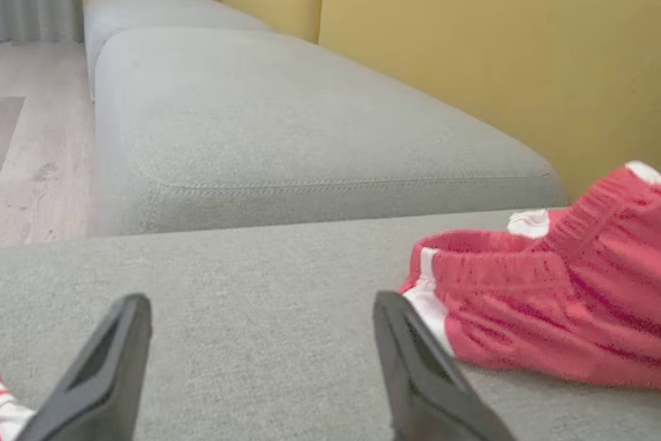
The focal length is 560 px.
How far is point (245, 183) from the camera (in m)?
0.590
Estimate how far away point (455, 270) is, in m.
0.263
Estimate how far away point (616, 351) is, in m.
0.245
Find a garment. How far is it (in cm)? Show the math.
Pixel: (613, 287)
Edge pixels: (630, 387), (641, 163)
Size in the image = √((641 − 630)² + (387 − 163)²) = 224 px
Physical size ≈ 10.1 cm
Distance = focal length × physical size ÷ size in the image = 560 × 10.1 ÷ 224 = 25.2 cm
